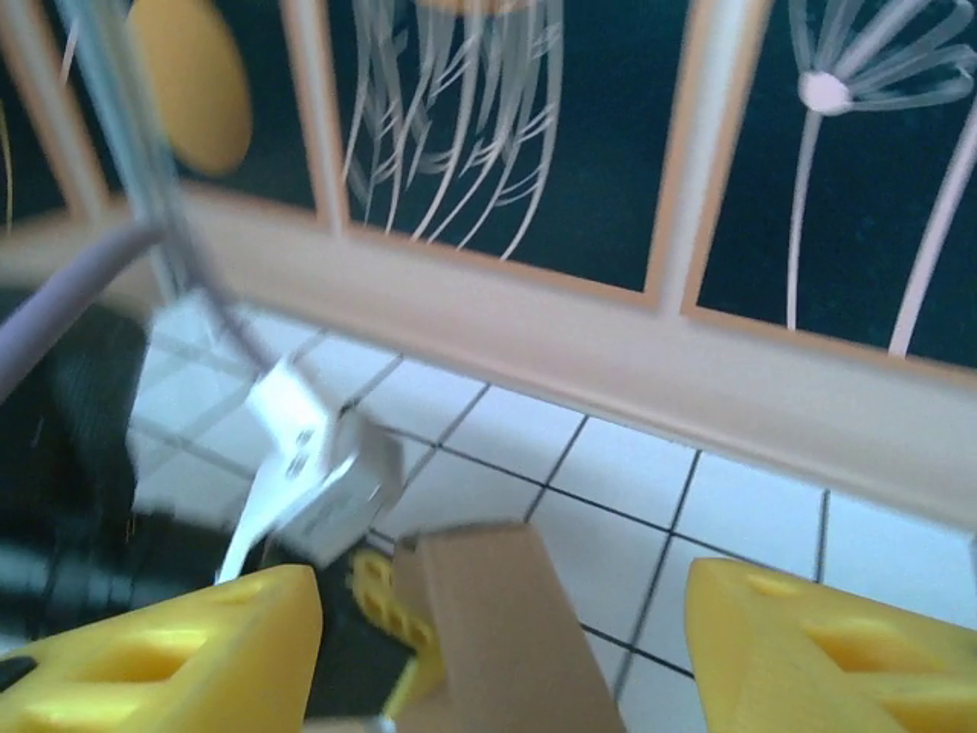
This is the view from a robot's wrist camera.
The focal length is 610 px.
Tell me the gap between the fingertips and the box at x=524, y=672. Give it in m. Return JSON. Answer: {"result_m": 0.101}
